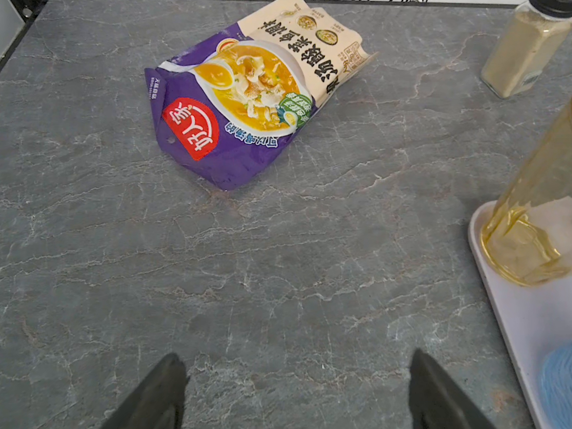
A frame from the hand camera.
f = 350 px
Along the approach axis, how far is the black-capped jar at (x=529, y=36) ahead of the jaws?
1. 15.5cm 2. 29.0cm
2
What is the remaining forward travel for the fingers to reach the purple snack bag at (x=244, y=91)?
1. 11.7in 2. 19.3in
1
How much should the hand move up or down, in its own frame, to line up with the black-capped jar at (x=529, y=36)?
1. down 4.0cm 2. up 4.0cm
2
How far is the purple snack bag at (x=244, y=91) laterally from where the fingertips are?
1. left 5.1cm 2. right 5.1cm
1
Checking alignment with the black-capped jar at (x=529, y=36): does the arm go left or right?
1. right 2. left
1
